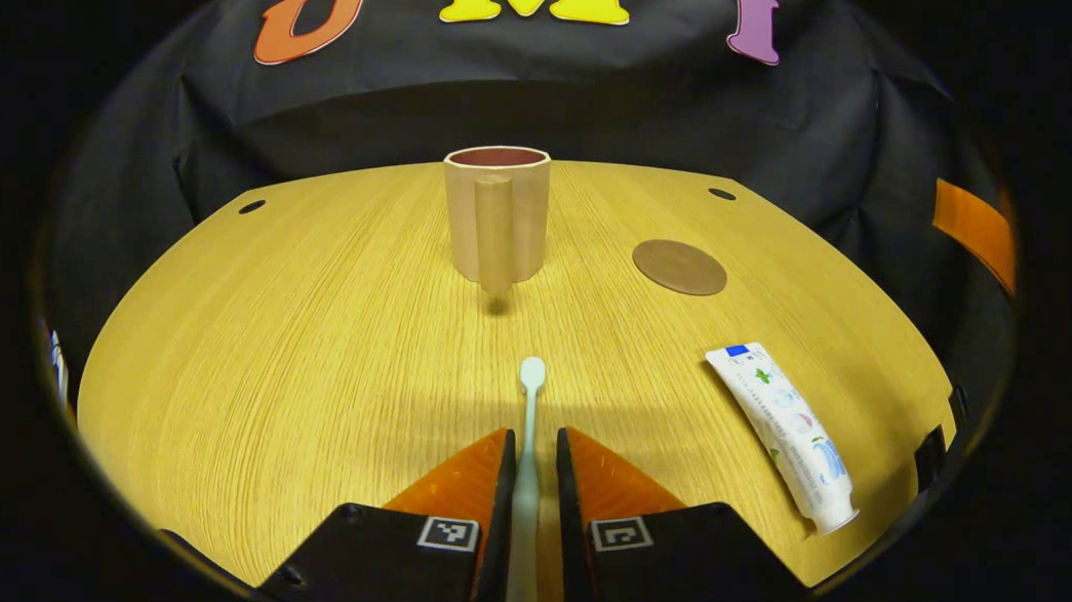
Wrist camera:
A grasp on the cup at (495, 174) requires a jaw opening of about 6.6 centimetres.
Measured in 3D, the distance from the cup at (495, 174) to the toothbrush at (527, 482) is 17.9 centimetres.
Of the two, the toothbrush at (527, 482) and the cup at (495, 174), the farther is the cup.
